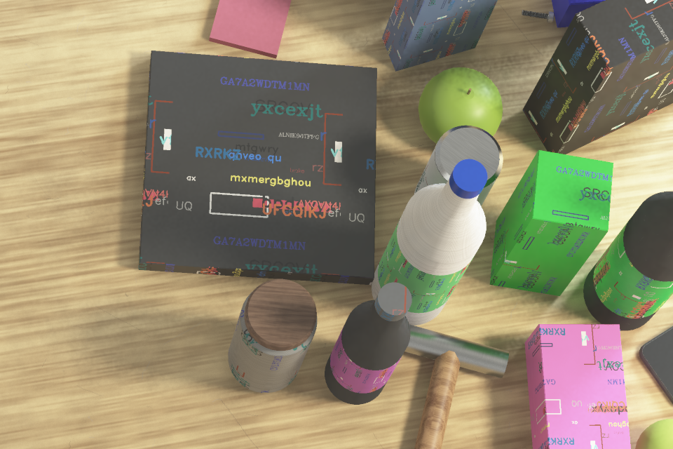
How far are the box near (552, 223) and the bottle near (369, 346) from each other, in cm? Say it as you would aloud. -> Twenty centimetres
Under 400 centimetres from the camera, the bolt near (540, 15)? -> Yes
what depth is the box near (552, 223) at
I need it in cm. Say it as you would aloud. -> One hundred ninety-three centimetres
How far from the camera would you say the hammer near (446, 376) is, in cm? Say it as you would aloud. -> Two hundred four centimetres
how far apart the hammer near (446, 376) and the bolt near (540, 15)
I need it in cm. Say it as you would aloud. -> Forty-two centimetres
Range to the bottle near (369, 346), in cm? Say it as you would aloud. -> One hundred ninety centimetres
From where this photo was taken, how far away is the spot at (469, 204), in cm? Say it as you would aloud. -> One hundred eighty-four centimetres
